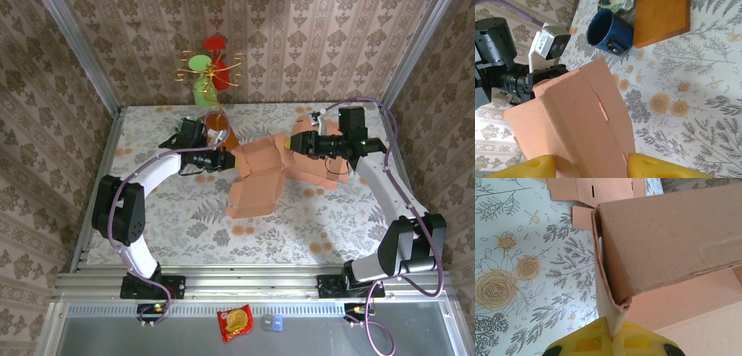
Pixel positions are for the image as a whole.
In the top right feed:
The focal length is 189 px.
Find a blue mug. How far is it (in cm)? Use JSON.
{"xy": [611, 32], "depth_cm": 39.6}
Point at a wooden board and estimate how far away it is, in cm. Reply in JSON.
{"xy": [662, 4], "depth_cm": 38.3}
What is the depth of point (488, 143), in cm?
78.0
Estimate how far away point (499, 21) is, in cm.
27.9
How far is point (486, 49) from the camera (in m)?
0.28
